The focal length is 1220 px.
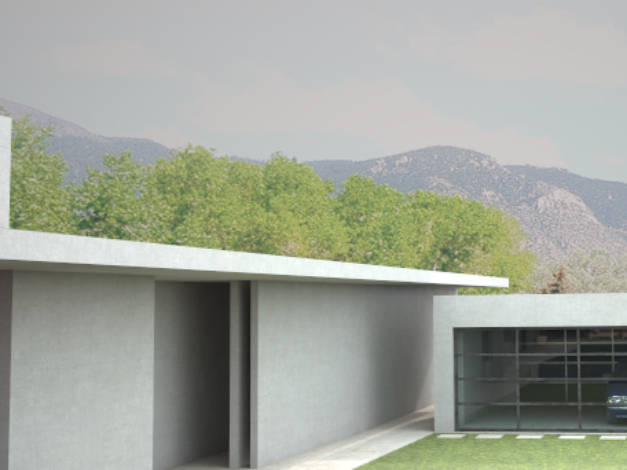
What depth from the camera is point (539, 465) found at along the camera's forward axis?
19.3 m

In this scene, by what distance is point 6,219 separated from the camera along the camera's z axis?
33.9 ft

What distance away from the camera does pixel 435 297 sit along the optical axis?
25.0 metres

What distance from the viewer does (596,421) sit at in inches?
944

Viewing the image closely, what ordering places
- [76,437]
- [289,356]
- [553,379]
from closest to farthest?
[76,437]
[289,356]
[553,379]

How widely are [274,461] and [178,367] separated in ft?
7.23

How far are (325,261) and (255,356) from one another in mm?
2412

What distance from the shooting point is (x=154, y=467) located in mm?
19597

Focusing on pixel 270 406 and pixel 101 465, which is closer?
pixel 101 465

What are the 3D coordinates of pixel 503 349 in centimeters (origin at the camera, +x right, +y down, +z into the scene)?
(388, 235, 2463)

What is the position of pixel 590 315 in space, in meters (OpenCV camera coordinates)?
(5.54, 1.63, 23.96)

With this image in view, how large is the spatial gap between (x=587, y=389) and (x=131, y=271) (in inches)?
498

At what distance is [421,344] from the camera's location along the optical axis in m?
30.4

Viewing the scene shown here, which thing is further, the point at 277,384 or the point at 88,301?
the point at 277,384

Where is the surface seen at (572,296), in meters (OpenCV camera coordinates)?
(5.20, 1.25, 24.09)

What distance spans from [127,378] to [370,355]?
11017 mm

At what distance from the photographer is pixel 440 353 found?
81.7 ft

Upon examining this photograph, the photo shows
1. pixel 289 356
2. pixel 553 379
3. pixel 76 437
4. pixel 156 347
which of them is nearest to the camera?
pixel 76 437

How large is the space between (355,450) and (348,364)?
2781 mm

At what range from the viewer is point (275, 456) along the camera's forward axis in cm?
2045

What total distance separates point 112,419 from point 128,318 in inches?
50.2

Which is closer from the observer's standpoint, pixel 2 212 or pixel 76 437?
pixel 2 212

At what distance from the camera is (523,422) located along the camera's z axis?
80.2ft
